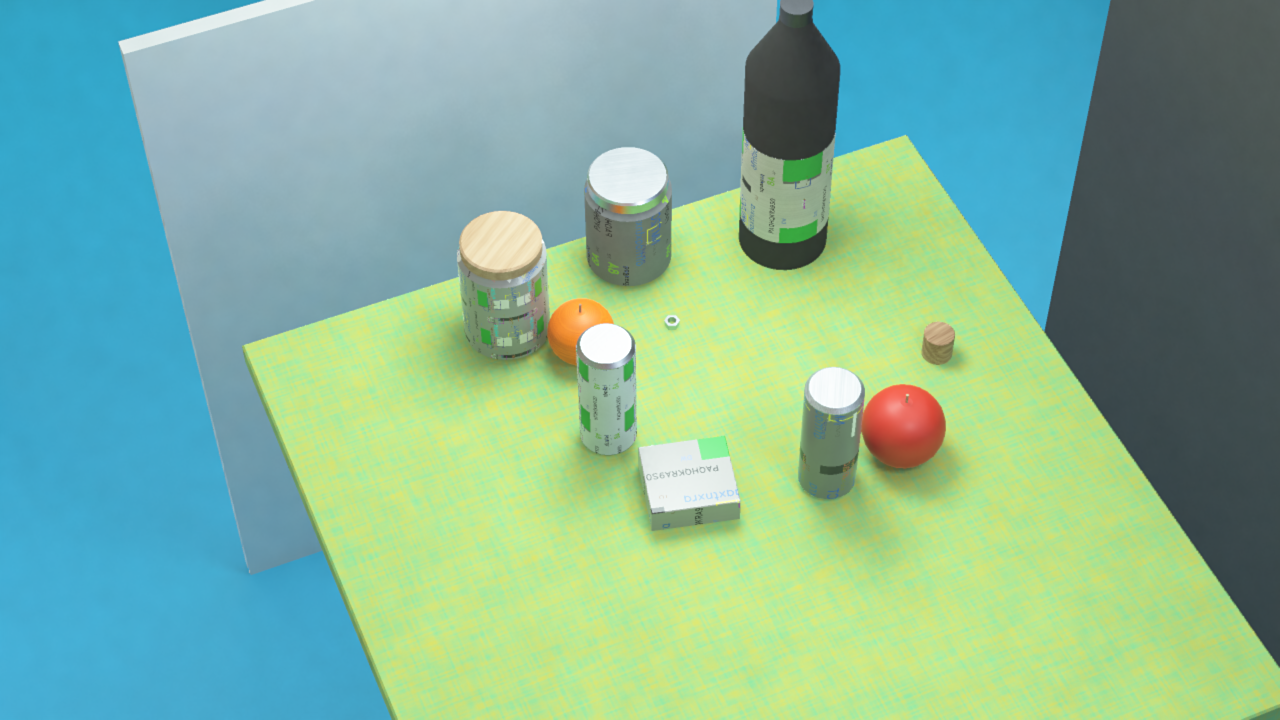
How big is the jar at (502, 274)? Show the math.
Physical span ≈ 14.4 cm
Endpoints: (499, 211), (507, 359)
Span in the image = √((507 - 499)² + (359 - 211)²) = 148 px
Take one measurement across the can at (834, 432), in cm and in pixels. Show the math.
Physical span ≈ 5.1 cm
Endpoints: (801, 430), (859, 435)
Span in the image = √((859 - 801)² + (435 - 430)²) = 58 px
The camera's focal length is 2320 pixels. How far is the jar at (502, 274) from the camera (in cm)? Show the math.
Distance from the camera = focal length · physical span / span in the image = 2320 · 14.4 / 148 = 225.7 cm
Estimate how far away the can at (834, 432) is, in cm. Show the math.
Distance from the camera = focal length · physical span / span in the image = 2320 · 5.1 / 58 = 204.0 cm
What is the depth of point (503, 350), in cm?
220.1
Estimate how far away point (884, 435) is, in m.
2.089
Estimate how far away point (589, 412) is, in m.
2.100
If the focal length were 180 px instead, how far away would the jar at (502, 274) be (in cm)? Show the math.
Distance from the camera = focal length · physical span / span in the image = 180 · 14.4 / 148 = 17.5 cm
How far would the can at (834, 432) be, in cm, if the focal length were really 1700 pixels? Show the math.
Distance from the camera = focal length · physical span / span in the image = 1700 · 5.1 / 58 = 149.5 cm
